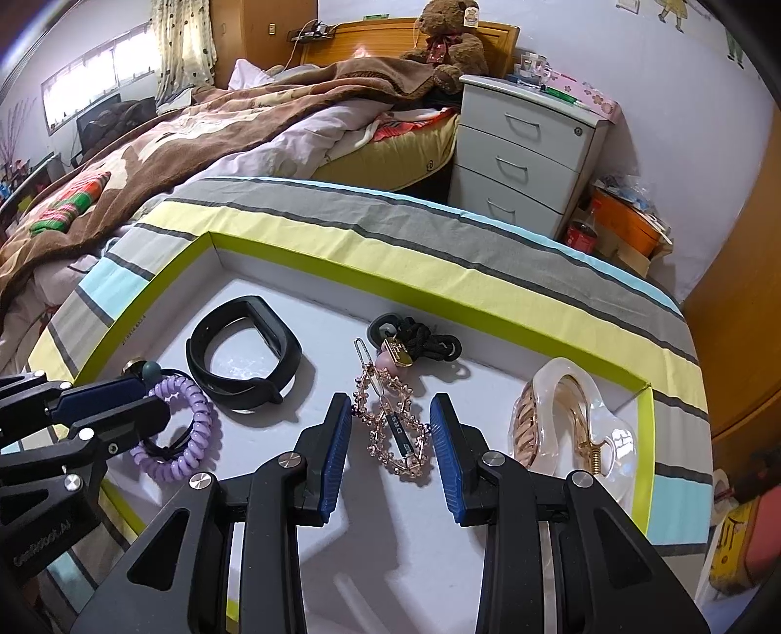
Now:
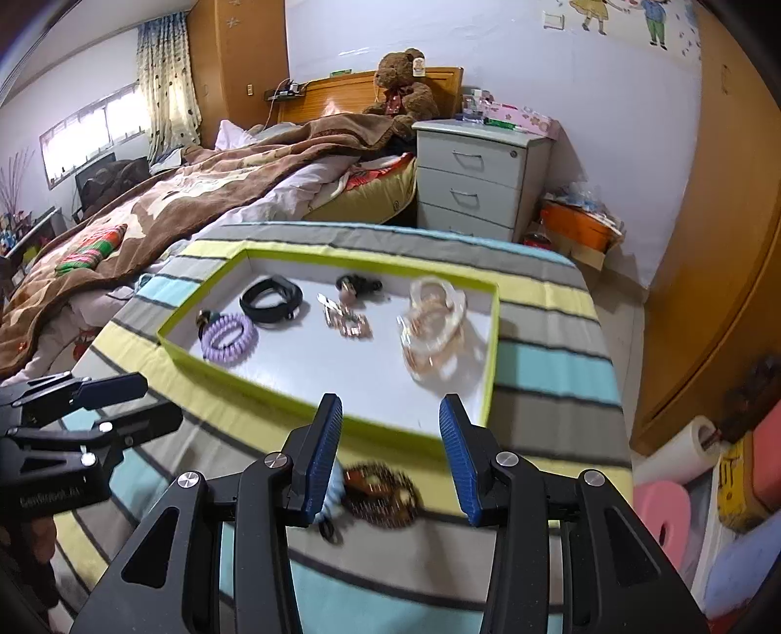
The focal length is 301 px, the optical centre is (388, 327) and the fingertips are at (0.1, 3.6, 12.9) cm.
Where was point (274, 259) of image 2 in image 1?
[254, 257]
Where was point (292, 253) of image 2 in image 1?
[284, 250]
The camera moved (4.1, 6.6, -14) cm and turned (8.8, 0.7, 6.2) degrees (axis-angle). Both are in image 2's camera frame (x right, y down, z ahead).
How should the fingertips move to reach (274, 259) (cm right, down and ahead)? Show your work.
Match in image 1: (254, 257)
Lens distortion: small
With the camera's turn undone = (254, 257) rotated by (-8.8, -0.7, -6.2) degrees = (248, 319)
Shift in y = 319 - 259 = 60 px
Pixels from centre = 319 - 327 = -8 px
Depth = (focal length * move down - pixels from centre * move ahead) / shift = (301 * 6.6 - (-8) * (-14)) / 60 = (1986.6 - 112) / 60 = 1874.6 / 60 = 31.2 cm
Right of the camera ≈ -12.8 cm
Down from the camera ≈ -7.6 cm
From the fingertips = (right, down, depth) - fingertips = (-12.8, -7.6, 31.2) - (0.1, 3.6, 12.9) = (-12.9, -11.2, 18.3) cm
Between the fingers? no
